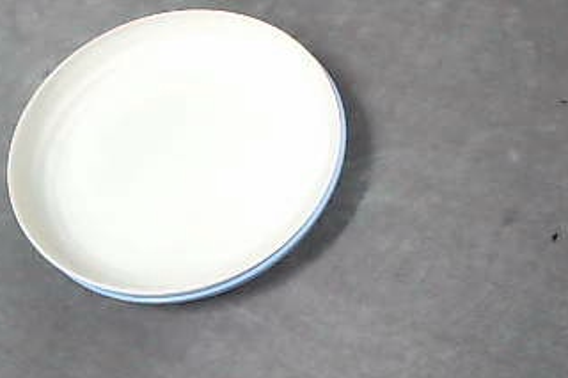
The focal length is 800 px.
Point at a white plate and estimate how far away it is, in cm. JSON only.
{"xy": [178, 149], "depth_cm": 49.7}
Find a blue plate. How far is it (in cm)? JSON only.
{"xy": [302, 231], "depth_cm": 43.1}
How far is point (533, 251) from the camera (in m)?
0.417
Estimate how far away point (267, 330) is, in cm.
43.9
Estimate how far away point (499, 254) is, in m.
0.421
